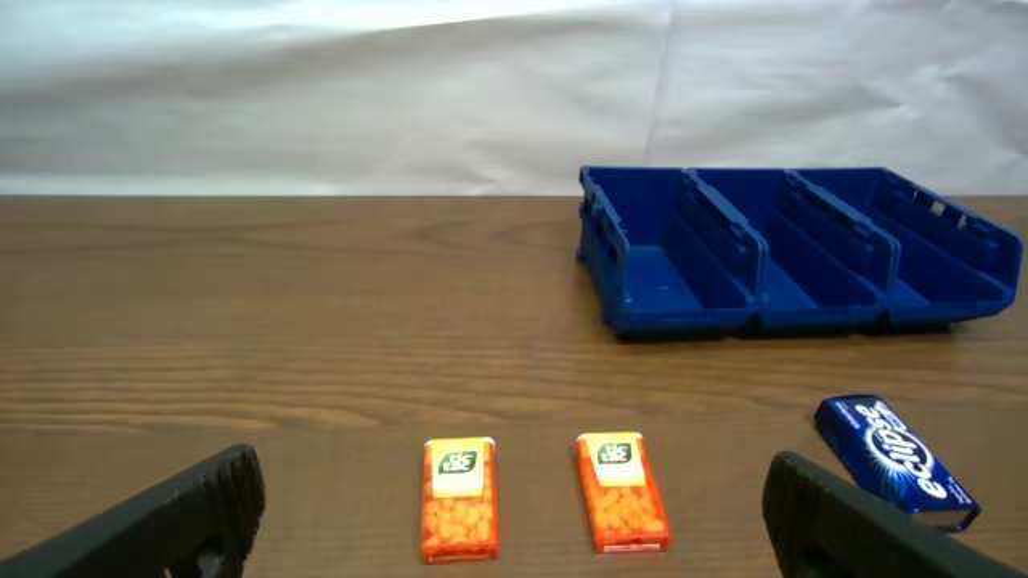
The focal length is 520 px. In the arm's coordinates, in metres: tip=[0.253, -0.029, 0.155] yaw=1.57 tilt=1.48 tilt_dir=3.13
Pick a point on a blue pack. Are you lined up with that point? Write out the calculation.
Blue pack: at (890, 463)
Spot straight below the gripper: below the picture
Offset right in the picture: about 0.203 m
Offset up in the picture: about 0.133 m
Picture right, in the arm's axes = (cos(yaw), sin(yaw)) = (cos(1.57), sin(1.57)) = (0.001, 1.000)
Picture up, in the arm's axes = (-sin(yaw), cos(yaw)) = (-1.000, 0.001)
Move = offset right * picture right + offset up * picture up = 0.203 * (0.001, 1.000) + 0.133 * (-1.000, 0.001) = (-0.133, 0.203) m
Goal = tip + move = (0.253, -0.029) + (-0.133, 0.203) = (0.120, 0.174) m
Distance to move = sqrt((-0.133)^2 + 0.203^2) = 0.243 m
Lined up (within 0.02 m)? 0.243 >= 0.02, so no
